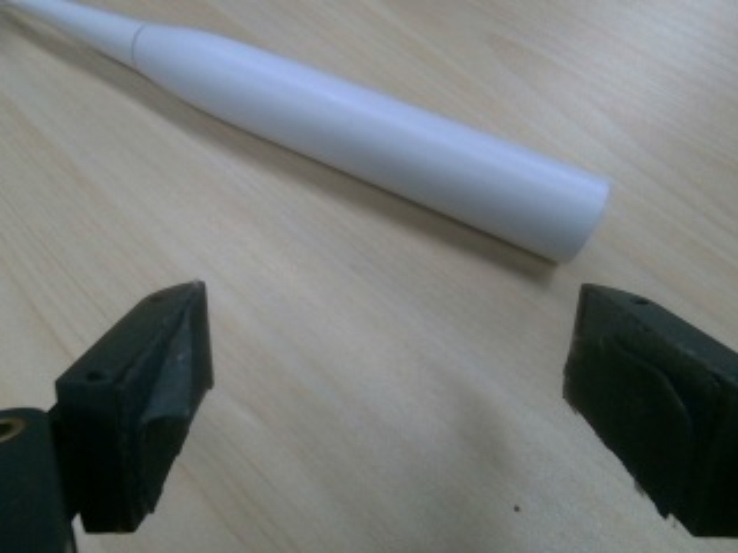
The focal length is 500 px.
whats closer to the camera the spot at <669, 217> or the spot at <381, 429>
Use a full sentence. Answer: Between the spot at <669, 217> and the spot at <381, 429>, the one more in the foreground is the spot at <381, 429>.
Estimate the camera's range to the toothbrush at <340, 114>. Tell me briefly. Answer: The toothbrush at <340, 114> sits 0.147 meters from the camera.
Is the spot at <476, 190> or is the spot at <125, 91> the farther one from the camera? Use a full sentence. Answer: Of the spot at <476, 190> and the spot at <125, 91>, the one sitting further away is the spot at <125, 91>.
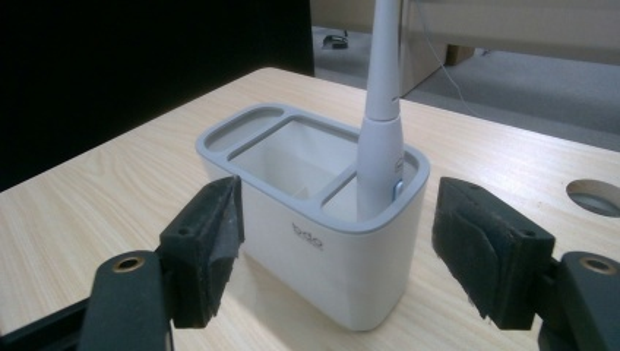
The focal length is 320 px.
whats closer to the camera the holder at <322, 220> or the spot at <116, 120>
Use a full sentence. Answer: Between the holder at <322, 220> and the spot at <116, 120>, the one more in the foreground is the holder at <322, 220>.
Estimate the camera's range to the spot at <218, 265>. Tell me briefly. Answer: The spot at <218, 265> sits 0.077 meters from the camera.
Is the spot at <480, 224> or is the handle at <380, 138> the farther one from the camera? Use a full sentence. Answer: Of the spot at <480, 224> and the handle at <380, 138>, the one sitting further away is the handle at <380, 138>.
